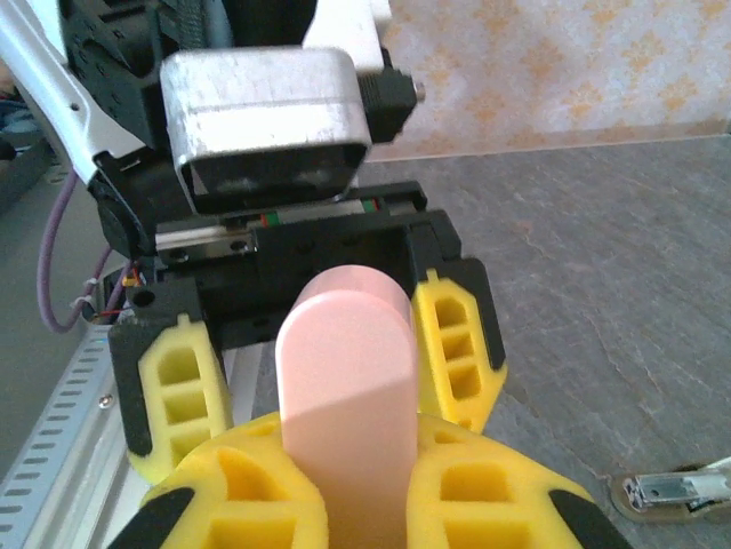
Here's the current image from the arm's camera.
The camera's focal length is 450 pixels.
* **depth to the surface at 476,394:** 5.8 in.
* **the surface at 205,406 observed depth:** 5.2 in.
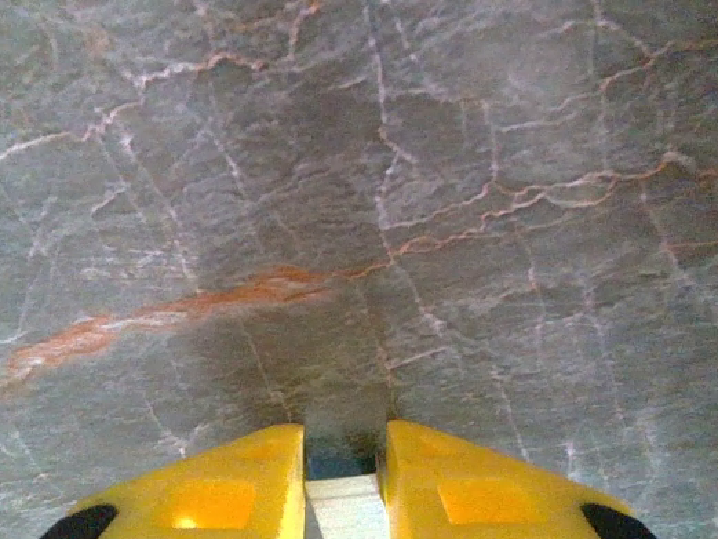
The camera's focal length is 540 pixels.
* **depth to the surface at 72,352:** 3.3 in.
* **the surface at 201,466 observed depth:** 2.9 in.
